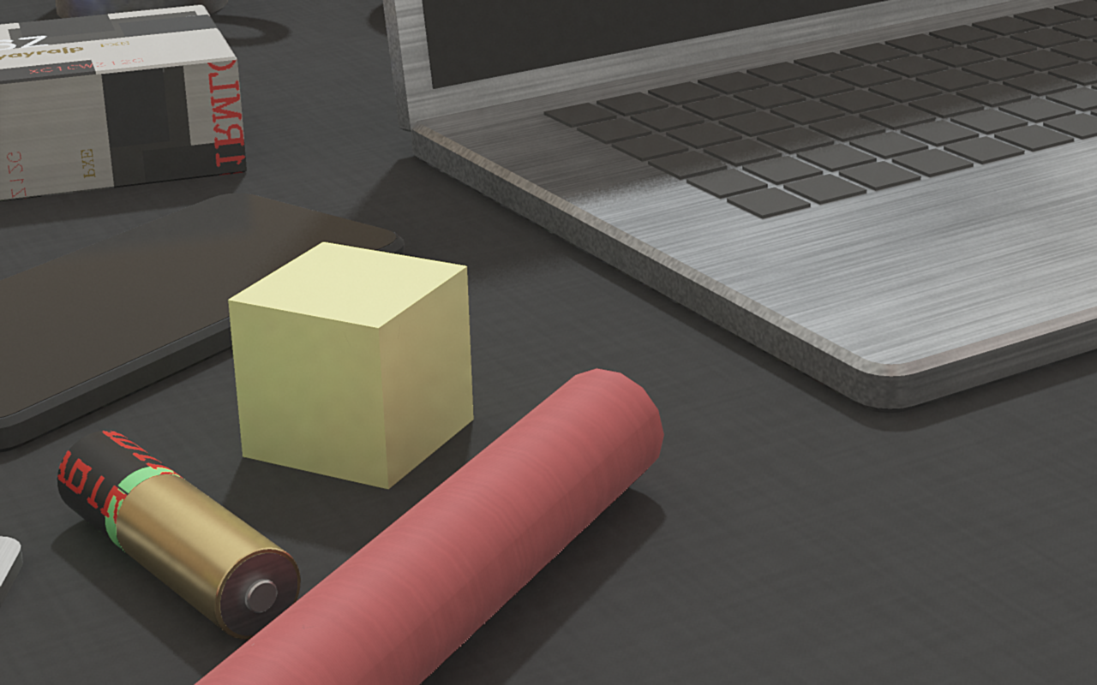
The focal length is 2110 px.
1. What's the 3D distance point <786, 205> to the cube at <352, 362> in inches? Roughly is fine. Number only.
7
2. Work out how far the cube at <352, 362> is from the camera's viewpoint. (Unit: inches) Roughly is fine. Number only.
17
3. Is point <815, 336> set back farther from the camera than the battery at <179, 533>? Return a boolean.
True
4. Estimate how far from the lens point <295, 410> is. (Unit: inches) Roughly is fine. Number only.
18
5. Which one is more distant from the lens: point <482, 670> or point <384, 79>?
point <384, 79>
